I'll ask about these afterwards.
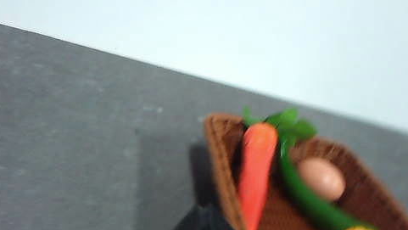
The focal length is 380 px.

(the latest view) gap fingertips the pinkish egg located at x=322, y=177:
0.344 m
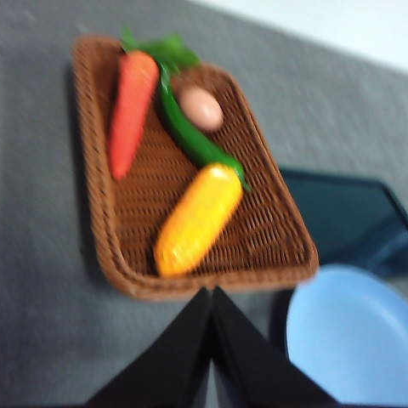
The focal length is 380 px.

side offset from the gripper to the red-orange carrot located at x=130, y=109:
0.081 m to the left
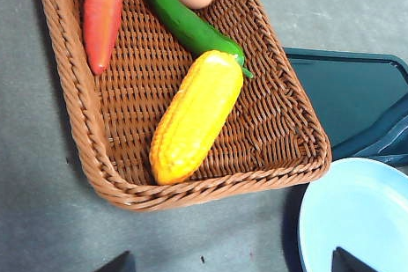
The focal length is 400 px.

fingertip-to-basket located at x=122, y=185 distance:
0.134 m
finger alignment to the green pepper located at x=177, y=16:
0.055 m to the left, then 0.069 m up
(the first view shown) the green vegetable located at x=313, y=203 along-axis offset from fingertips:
0.245 m
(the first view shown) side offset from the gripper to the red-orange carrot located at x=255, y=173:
0.051 m to the right
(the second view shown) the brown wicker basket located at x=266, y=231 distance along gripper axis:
0.246 m
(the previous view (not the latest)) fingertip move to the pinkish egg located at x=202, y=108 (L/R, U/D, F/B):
0.012 m to the left, then 0.019 m up, then 0.353 m forward
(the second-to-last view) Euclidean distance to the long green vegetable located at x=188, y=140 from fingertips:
0.317 m
